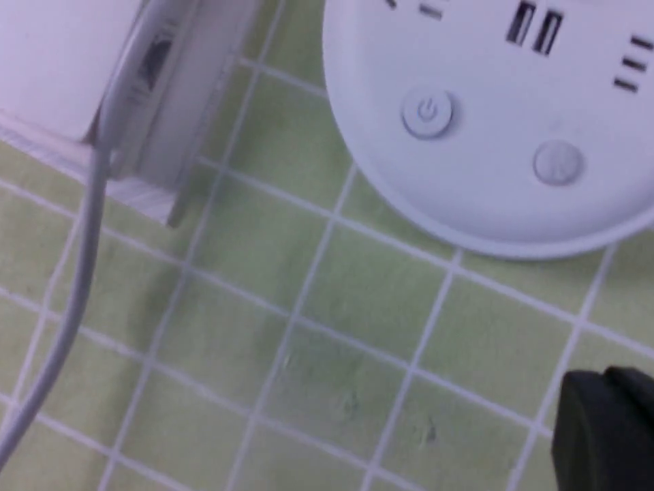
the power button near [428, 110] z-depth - 189 mm.
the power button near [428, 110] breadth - 15 mm.
